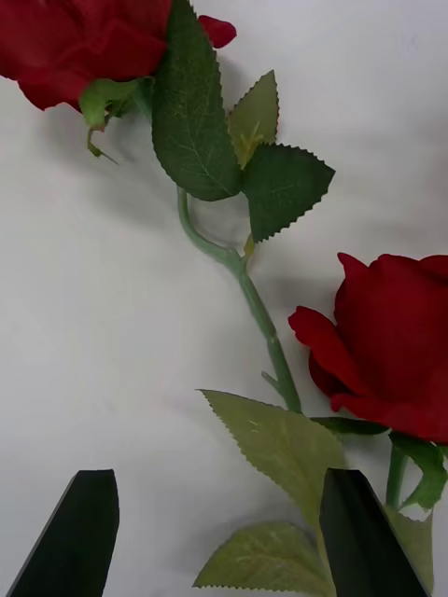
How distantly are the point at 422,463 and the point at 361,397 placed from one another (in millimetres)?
30

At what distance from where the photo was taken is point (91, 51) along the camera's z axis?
0.116 meters

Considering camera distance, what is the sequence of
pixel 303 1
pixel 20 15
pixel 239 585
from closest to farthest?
pixel 20 15 < pixel 239 585 < pixel 303 1

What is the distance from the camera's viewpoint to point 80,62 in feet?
0.392

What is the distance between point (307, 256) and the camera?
0.552 ft

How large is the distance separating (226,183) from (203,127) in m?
0.020

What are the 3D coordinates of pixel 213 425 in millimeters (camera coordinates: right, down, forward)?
(-4, 58, 166)

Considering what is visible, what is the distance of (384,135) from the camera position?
0.558ft

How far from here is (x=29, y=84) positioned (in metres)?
0.128

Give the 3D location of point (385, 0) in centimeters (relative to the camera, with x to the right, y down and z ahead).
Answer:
(7.9, -14.3, 17.4)

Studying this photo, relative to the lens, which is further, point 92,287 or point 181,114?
point 92,287

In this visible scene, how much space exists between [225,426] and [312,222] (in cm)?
10.2

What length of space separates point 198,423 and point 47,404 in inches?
2.82

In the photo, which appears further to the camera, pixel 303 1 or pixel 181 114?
pixel 303 1

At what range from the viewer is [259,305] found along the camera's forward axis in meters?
0.166

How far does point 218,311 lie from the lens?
0.169m

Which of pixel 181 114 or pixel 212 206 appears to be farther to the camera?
pixel 212 206

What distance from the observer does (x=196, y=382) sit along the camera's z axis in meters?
0.167

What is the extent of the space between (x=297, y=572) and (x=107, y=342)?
12.6 centimetres

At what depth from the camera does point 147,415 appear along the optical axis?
0.168 m

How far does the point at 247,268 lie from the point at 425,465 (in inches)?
3.99

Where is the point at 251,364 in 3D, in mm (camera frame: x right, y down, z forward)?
(13, 30, 167)

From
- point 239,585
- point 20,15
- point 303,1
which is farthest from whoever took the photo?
point 303,1
